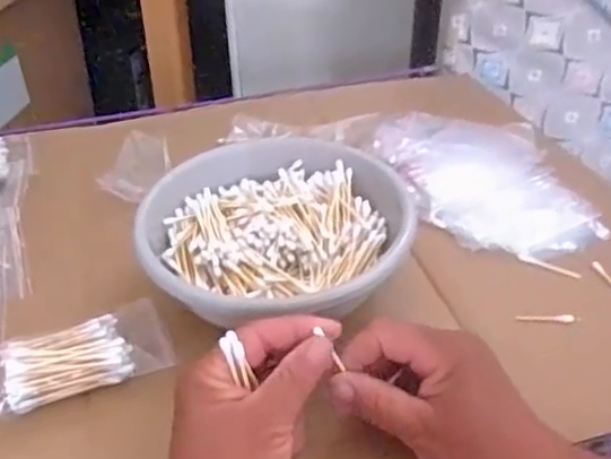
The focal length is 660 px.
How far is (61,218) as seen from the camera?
0.54m

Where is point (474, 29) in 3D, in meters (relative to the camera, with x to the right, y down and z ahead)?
(0.202, -0.238, 0.798)

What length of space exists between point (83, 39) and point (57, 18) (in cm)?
10.3

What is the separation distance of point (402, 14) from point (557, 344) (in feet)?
2.56

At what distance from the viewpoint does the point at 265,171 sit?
0.54m

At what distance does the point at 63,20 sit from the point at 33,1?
4.96 inches

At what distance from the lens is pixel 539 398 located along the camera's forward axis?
1.508 ft

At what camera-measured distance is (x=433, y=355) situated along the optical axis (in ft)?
1.13

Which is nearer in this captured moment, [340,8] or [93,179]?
[93,179]

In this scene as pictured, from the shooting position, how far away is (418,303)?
0.47m

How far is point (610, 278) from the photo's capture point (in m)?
0.49

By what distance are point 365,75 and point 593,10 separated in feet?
1.59

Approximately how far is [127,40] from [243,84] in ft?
1.03

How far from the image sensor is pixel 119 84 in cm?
140.0

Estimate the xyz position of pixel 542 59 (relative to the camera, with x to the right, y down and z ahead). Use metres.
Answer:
(0.282, -0.202, 0.799)

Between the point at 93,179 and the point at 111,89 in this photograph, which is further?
the point at 111,89

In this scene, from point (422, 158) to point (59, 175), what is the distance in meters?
0.33

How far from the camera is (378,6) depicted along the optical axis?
1116 millimetres

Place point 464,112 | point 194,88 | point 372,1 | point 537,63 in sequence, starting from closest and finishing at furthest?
point 464,112 → point 537,63 → point 372,1 → point 194,88

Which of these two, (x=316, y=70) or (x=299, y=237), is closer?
(x=299, y=237)

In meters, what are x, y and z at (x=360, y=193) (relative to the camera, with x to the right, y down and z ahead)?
(0.042, -0.027, 0.509)

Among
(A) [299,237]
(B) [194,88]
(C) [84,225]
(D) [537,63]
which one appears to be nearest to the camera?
(A) [299,237]

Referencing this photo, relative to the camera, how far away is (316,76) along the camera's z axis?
3.929ft
